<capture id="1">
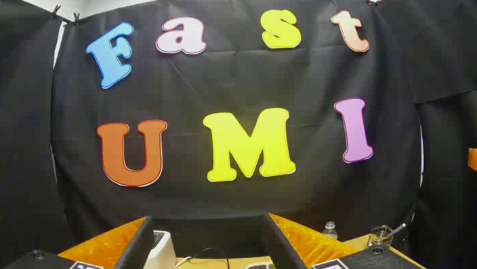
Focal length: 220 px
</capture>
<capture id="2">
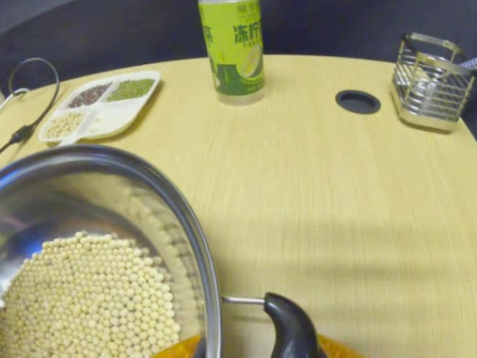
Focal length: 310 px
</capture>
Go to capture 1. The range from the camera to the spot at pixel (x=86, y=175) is 75.6 cm.
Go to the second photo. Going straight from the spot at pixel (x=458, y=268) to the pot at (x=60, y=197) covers 33.1 cm.
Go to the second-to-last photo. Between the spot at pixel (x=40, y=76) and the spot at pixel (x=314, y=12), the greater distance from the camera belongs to the spot at pixel (x=314, y=12).
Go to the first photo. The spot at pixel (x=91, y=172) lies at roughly 76.3 cm from the camera.
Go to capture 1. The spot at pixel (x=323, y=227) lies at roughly 81.8 cm from the camera.
